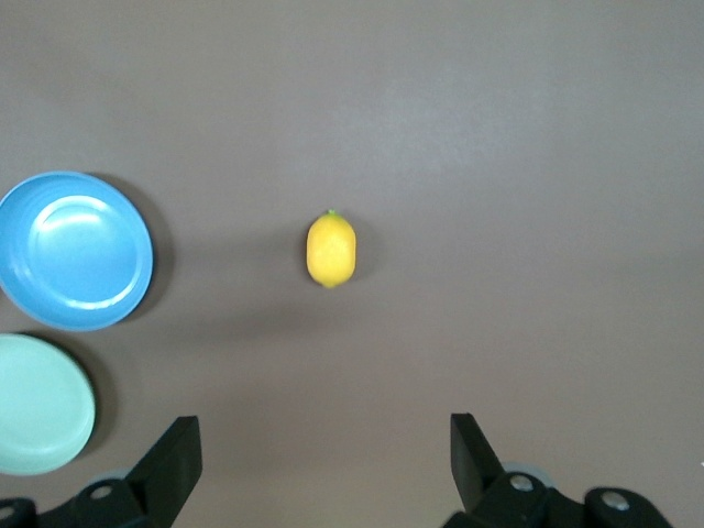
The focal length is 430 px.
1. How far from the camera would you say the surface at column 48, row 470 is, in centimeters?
58.3cm
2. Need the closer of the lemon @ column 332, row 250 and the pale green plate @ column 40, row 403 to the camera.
The lemon
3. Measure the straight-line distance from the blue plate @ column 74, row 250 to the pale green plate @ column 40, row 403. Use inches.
8.8in
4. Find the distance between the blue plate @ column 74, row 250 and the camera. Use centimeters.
54.4cm
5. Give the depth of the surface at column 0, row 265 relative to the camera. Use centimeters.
53.0cm
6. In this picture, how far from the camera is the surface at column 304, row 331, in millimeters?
578mm
